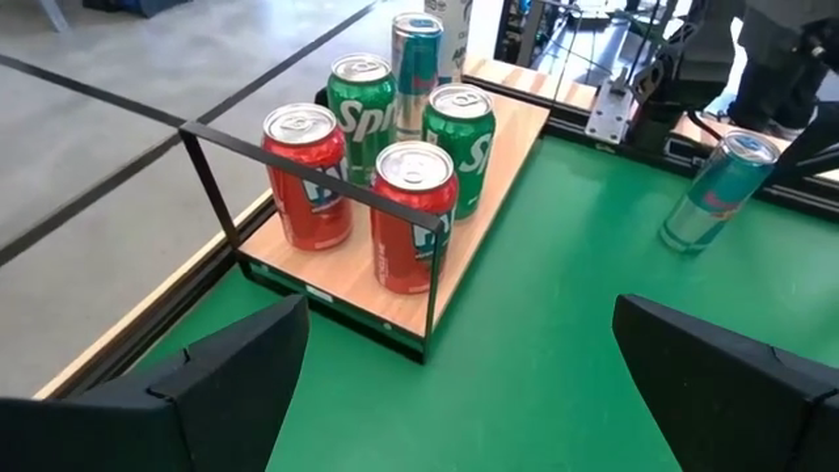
Moving a pointer rightward across the image, is the white-and-blue can near (738,168) reached after the green Sprite can near (459,117)?
yes
If a robot asked for the leftmost of the white-and-blue can near (738,168) and the green Sprite can near (459,117) picked the white-and-blue can near (738,168), did it make a mistake?
yes
